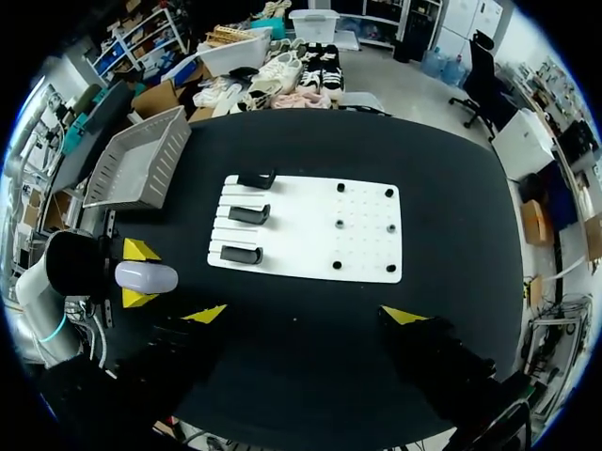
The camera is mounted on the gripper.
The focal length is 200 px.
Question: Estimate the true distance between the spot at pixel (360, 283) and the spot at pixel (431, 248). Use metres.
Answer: Straight line: 0.136 metres.

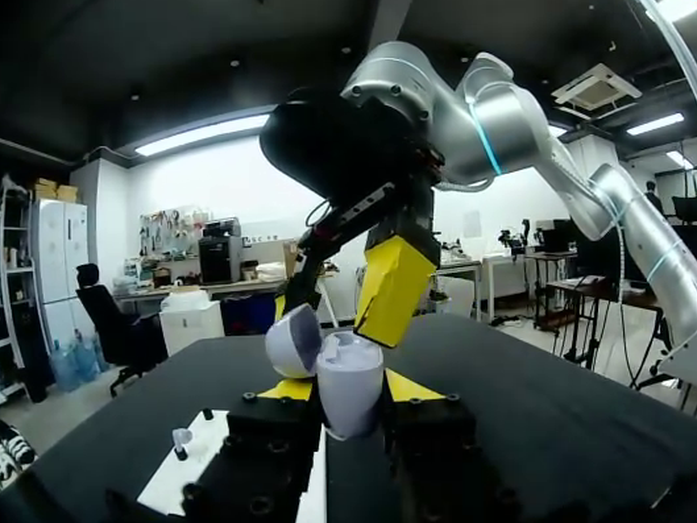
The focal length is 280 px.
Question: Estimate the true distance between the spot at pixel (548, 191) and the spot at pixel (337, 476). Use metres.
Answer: Straight line: 4.422 metres.

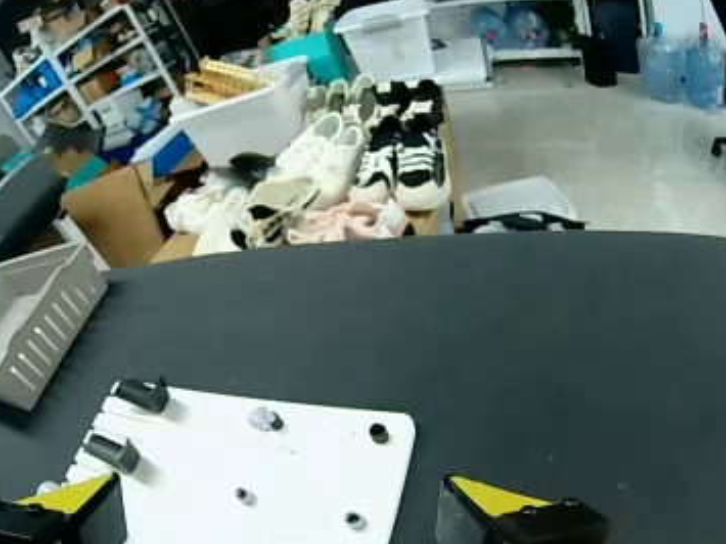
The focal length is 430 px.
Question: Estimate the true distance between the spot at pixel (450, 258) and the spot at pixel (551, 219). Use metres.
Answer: Straight line: 1.100 metres.

